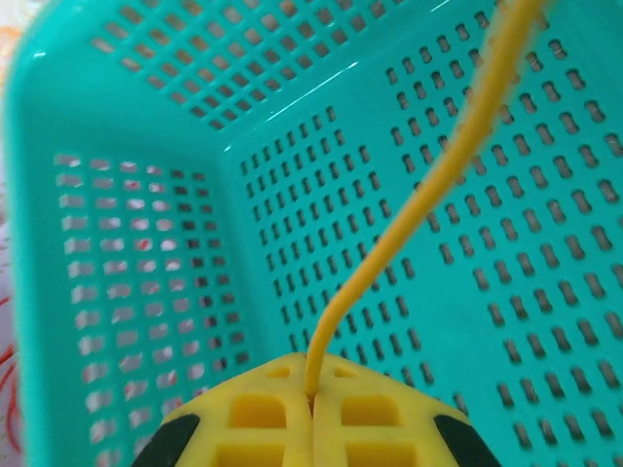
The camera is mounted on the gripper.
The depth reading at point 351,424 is 0.072 metres.
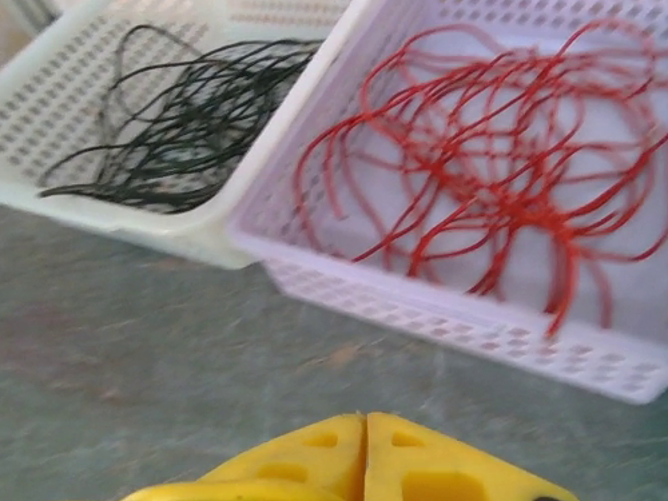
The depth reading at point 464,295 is 0.244 metres.
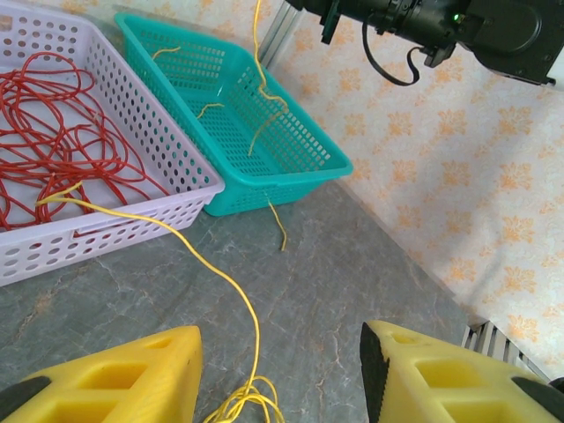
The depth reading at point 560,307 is 0.588 metres.
